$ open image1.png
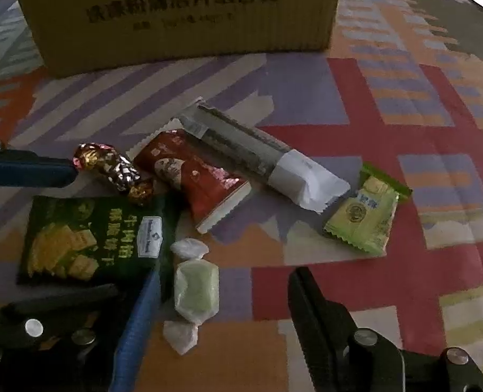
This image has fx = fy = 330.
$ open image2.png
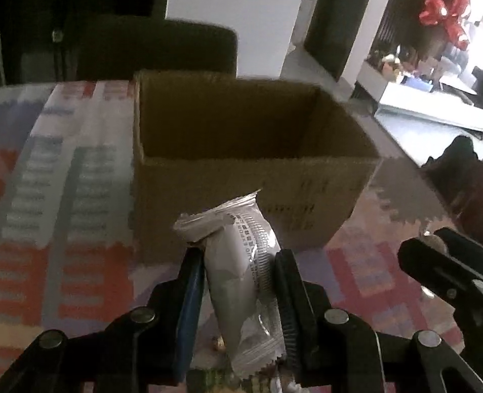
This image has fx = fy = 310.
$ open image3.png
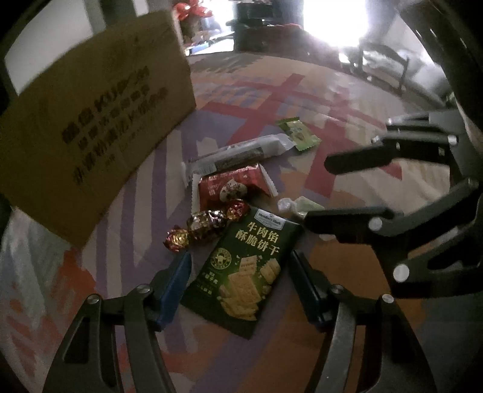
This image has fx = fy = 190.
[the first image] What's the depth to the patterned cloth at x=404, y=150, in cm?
Its depth is about 18.5 centimetres.
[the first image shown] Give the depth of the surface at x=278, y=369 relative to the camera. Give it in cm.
Approximately 12.4 centimetres.
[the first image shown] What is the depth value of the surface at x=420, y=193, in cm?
Approximately 16.8 centimetres.
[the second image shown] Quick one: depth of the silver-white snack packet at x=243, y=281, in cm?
Estimated at 10.8 centimetres.
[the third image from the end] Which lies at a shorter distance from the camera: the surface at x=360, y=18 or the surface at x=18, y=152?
That's the surface at x=18, y=152.
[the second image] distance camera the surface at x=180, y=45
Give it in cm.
The camera is 63.1 centimetres from the surface at x=180, y=45.
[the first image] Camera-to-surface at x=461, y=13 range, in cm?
It's roughly 31.5 centimetres from the lens.
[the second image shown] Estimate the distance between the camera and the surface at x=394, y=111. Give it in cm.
234.0 centimetres.
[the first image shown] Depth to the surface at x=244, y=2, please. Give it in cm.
Looks like 19.6 centimetres.
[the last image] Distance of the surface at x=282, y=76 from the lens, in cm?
Depth: 27.3 centimetres.
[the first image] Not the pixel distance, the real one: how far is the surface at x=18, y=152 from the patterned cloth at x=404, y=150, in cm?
Estimated: 21.9 centimetres.
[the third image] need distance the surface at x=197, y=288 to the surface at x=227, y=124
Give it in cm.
My estimate is 17.5 centimetres.
